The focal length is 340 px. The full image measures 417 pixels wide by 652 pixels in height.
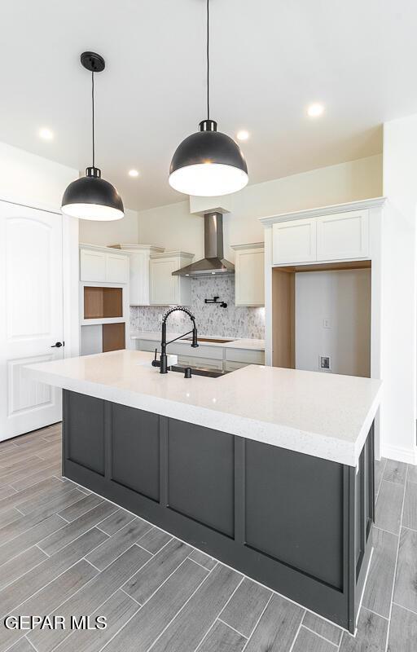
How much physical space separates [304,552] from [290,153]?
11.6ft

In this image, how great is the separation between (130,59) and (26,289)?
237 cm

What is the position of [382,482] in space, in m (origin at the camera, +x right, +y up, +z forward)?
(1.37, -1.22, 2.69)

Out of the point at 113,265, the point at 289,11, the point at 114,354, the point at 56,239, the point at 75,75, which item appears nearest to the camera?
the point at 289,11

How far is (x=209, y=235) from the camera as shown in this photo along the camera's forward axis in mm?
4801

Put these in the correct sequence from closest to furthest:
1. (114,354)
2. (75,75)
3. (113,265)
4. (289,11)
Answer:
(289,11) → (75,75) → (114,354) → (113,265)

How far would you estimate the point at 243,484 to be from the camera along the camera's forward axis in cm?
168

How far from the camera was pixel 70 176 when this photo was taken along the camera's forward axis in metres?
3.99

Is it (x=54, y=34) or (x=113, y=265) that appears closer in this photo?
(x=54, y=34)

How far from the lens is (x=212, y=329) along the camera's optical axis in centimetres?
509

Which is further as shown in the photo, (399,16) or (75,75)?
(75,75)

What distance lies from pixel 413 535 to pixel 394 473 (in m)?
0.84

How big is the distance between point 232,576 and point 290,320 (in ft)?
9.53

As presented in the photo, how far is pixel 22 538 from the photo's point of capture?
2047 mm

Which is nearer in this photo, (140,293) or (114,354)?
(114,354)

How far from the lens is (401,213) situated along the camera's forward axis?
3.01 metres

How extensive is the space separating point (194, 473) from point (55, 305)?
9.14 ft

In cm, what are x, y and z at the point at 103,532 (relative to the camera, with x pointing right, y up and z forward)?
(-64, -126, 209)

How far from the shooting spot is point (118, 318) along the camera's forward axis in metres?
5.18

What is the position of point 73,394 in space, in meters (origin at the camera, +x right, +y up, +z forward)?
(-1.02, -0.52, 2.61)

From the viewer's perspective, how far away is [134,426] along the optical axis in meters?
2.17

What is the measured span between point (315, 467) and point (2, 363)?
3.19 m

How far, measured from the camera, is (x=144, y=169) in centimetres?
405
